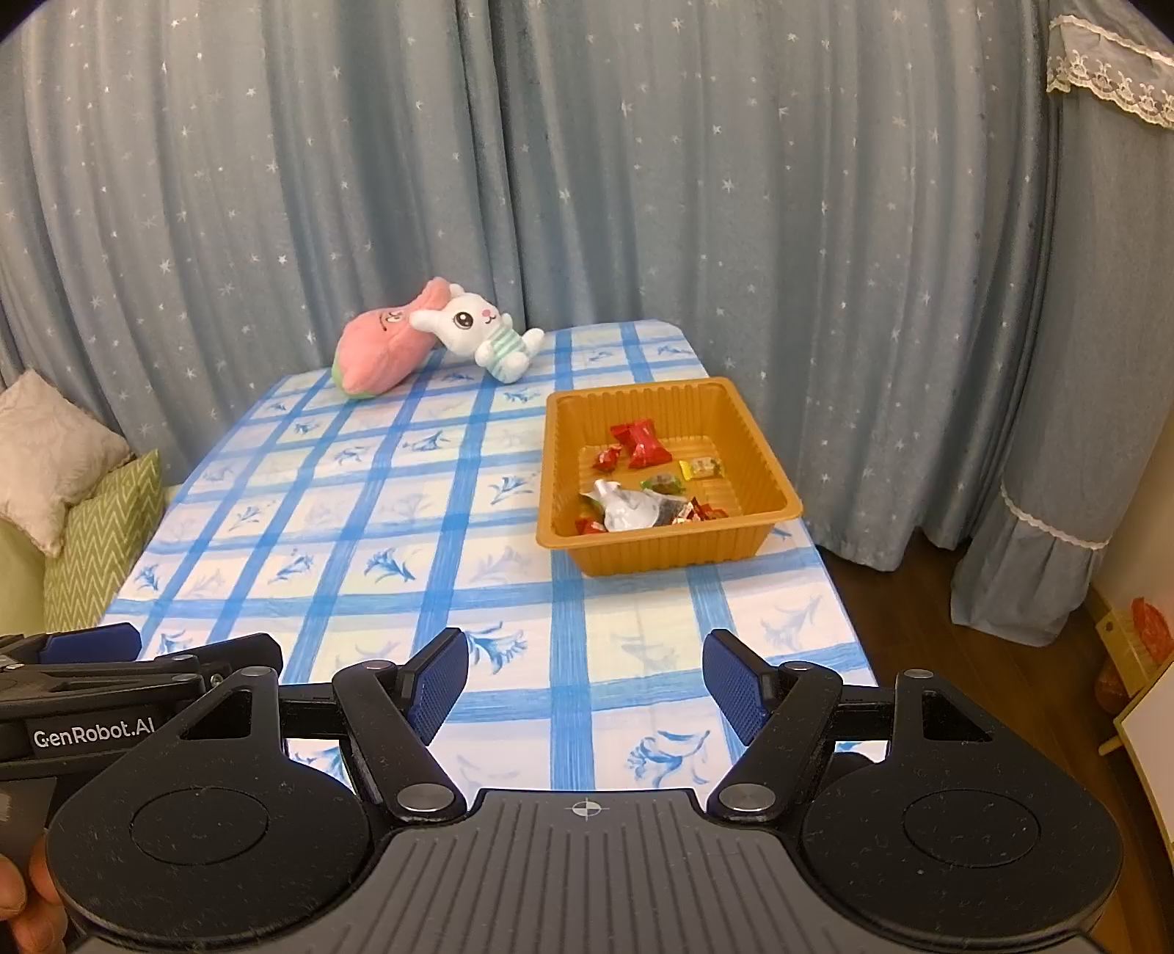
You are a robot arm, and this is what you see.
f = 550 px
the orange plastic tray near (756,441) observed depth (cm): 50.4
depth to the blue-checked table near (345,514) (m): 0.594
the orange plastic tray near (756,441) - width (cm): 21.5
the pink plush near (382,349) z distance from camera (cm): 77.7
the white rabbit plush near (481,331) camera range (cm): 76.4
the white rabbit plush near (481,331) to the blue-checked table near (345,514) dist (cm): 34.0
